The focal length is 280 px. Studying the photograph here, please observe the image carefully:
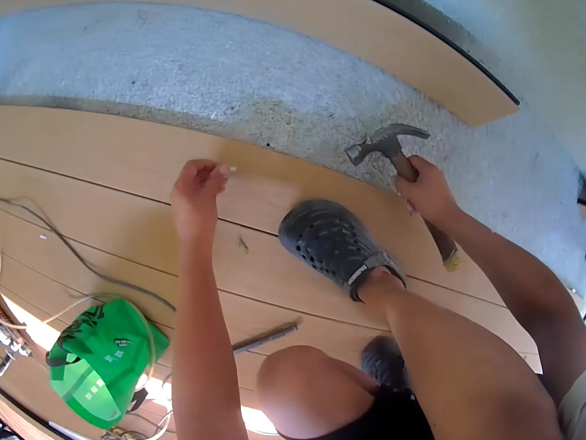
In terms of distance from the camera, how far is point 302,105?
488 mm

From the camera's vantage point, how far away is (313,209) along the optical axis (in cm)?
48.4

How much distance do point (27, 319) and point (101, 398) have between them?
0.452m

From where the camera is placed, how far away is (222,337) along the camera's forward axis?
0.340 metres

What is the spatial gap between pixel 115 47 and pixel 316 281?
0.659 meters

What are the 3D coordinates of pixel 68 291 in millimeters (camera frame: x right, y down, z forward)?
(-593, 180, 556)

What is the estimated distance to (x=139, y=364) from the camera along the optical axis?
439 millimetres

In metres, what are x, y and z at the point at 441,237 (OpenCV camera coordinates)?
(0.260, 0.025, 0.443)

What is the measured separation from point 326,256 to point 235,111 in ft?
1.007

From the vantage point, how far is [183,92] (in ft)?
1.528

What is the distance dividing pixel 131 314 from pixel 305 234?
0.425 metres

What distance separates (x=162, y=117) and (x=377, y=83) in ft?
1.367

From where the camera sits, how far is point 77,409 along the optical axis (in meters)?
0.387

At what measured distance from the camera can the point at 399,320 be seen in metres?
0.352

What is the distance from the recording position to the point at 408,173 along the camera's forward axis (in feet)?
1.476

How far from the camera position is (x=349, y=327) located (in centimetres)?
61.4

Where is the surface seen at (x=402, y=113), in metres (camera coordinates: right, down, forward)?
(0.218, -0.210, 0.496)
